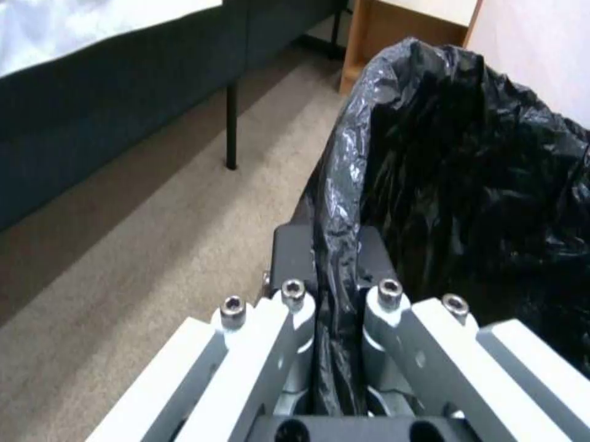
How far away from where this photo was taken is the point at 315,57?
4.811ft

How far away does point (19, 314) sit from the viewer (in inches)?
17.45

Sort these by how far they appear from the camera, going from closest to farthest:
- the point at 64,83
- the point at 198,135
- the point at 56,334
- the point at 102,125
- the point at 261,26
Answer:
1. the point at 64,83
2. the point at 102,125
3. the point at 56,334
4. the point at 261,26
5. the point at 198,135

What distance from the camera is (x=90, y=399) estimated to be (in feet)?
1.27

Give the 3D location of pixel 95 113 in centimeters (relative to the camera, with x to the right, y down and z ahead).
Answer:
(-22.4, -9.2, 33.8)

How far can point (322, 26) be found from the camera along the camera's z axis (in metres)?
1.50

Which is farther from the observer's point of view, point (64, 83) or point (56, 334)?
point (56, 334)

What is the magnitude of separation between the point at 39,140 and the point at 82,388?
0.25 meters

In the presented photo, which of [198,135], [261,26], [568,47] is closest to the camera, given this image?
[261,26]

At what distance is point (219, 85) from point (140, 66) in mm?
206

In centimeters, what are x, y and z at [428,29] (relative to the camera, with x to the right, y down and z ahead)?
(56.5, -59.9, 124.0)

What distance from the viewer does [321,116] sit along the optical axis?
1.05m

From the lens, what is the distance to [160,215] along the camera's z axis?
62.3 cm

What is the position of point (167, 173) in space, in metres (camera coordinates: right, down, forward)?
(-0.299, -0.085, 0.712)

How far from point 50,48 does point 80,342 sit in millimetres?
322

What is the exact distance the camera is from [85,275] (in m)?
0.50

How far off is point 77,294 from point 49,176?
9.05 inches

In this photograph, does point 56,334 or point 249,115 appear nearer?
point 56,334

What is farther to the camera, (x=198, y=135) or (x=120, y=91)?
(x=198, y=135)

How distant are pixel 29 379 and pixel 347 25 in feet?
4.95

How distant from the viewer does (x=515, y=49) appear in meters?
1.25

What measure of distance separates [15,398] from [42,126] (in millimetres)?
275

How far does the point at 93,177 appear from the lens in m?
0.66
